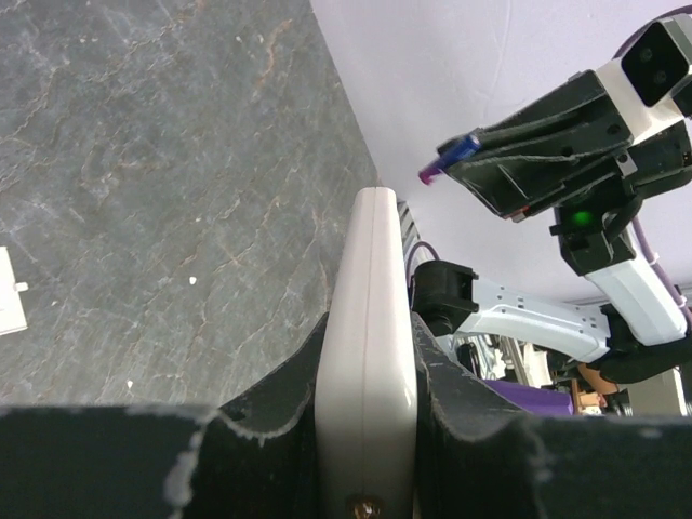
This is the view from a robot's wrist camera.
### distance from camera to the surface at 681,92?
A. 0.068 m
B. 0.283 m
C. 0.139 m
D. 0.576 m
B.

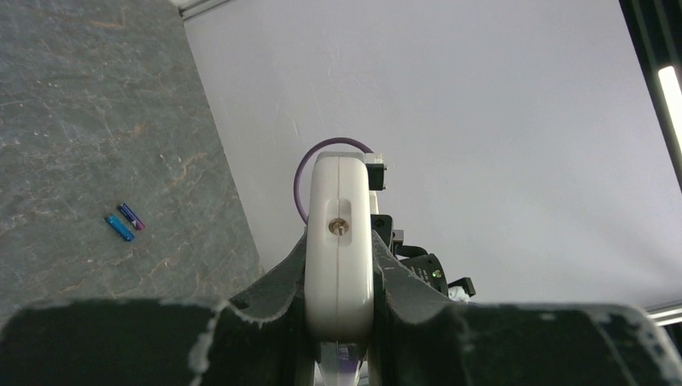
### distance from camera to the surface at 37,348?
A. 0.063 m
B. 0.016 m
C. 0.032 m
C.

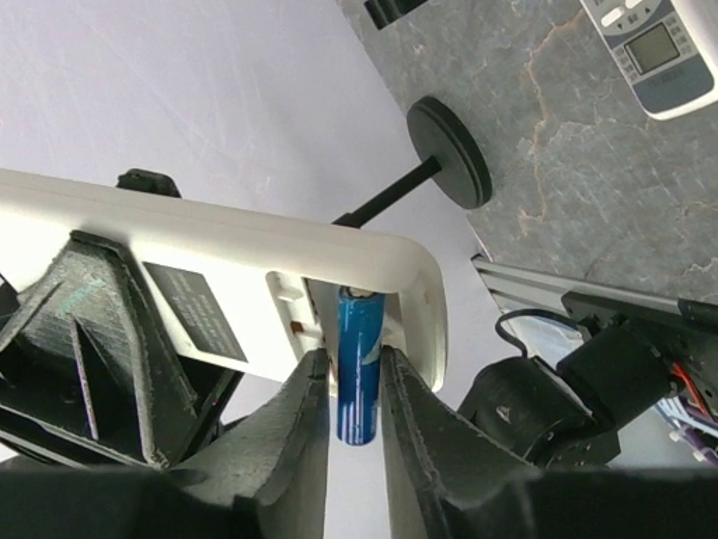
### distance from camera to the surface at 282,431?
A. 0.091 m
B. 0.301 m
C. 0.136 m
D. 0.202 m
A.

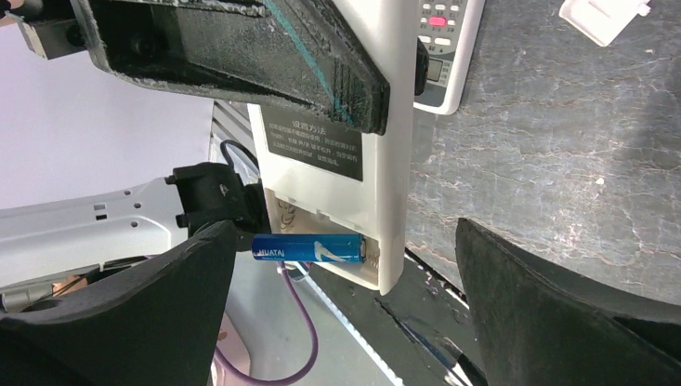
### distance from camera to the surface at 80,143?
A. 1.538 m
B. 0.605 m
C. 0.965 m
B.

